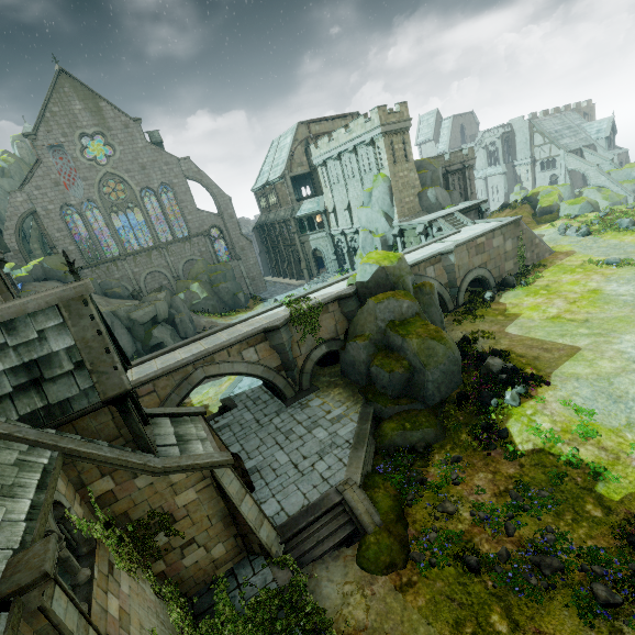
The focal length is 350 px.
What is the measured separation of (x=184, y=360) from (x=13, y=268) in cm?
3381

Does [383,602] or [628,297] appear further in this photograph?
[628,297]

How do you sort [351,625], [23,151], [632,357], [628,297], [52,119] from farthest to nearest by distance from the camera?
[23,151] > [52,119] > [628,297] > [632,357] > [351,625]

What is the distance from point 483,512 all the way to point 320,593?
633 centimetres

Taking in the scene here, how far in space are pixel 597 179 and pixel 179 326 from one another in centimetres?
6792

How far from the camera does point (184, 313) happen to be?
128ft

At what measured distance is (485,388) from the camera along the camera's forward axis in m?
16.9

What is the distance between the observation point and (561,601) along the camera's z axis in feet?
30.3

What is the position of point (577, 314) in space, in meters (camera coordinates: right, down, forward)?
(16.08, -0.15, 21.19)

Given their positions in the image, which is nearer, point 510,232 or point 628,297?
point 628,297

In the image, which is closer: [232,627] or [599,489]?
[232,627]

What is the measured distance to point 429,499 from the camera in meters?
13.5

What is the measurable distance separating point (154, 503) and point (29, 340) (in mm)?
5807

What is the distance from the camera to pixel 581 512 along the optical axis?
11264 millimetres

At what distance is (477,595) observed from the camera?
9961 mm

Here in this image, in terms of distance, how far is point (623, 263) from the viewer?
1038 inches

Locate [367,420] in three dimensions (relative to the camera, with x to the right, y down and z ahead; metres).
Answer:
(2.54, 5.20, 17.48)

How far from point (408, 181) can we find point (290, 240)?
20.7m

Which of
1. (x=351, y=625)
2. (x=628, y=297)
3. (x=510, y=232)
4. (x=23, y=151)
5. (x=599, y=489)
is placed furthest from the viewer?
(x=23, y=151)

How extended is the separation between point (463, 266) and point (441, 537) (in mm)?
20456

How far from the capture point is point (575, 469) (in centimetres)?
1236

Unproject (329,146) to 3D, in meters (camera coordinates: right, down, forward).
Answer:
(1.44, -20.12, 42.32)

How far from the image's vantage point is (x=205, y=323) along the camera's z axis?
42.0 metres
